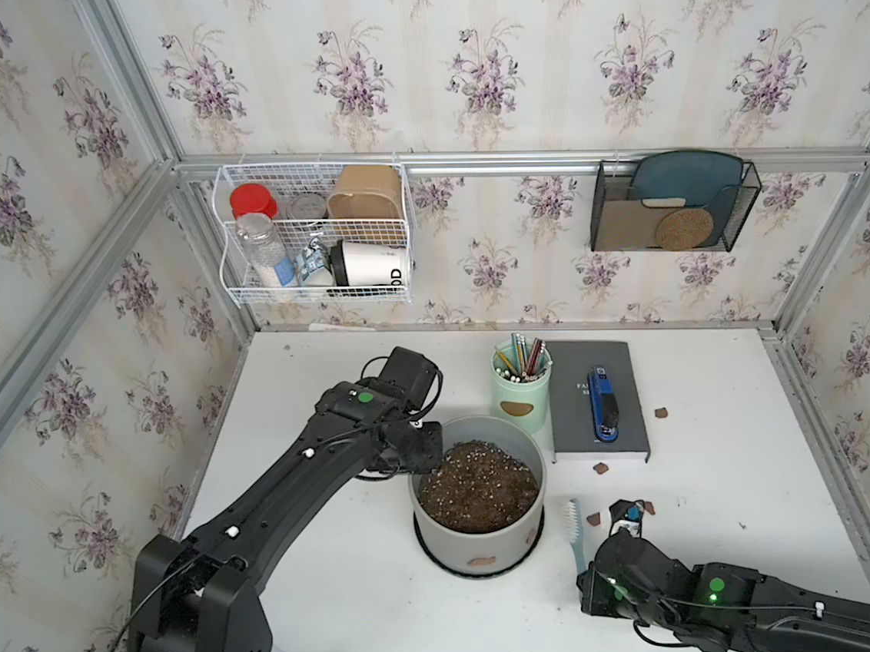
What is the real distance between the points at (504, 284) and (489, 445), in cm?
41.6
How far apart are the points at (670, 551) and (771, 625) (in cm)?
37.3
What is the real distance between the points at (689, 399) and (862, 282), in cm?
37.6
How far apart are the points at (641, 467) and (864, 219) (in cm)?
61.0
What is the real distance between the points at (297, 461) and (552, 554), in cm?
51.4
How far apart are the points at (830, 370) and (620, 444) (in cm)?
48.9
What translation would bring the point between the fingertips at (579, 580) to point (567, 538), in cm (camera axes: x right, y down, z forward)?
-1.3, -5.0, 3.3
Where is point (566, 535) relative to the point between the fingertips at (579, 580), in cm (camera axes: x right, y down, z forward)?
-1.4, -5.5, 3.4
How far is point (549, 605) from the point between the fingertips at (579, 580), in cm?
8.1
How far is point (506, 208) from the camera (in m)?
1.070
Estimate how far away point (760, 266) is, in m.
1.167
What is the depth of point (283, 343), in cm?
120.5
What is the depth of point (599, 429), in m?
0.995
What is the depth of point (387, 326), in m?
1.266
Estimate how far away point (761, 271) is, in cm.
118.0
